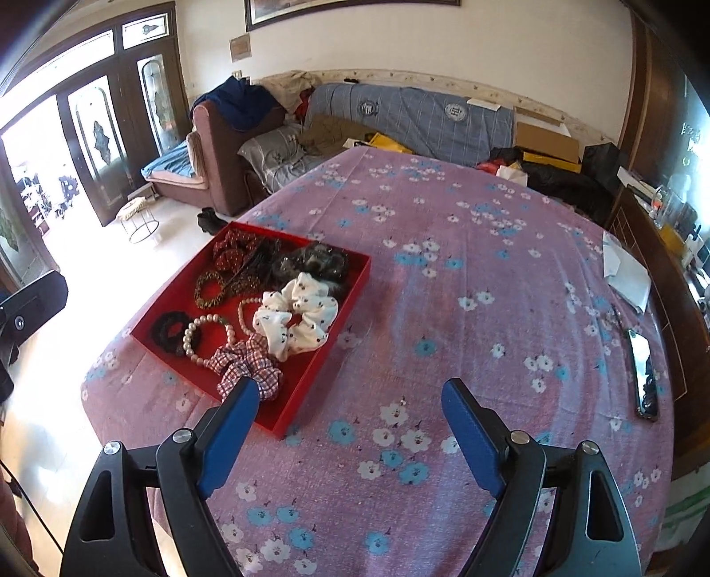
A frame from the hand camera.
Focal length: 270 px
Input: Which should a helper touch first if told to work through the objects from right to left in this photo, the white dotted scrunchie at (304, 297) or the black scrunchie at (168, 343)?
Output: the white dotted scrunchie
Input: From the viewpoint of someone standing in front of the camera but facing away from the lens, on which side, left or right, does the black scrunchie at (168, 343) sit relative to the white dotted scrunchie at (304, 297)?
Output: left
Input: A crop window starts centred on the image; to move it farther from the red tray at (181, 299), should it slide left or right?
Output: right
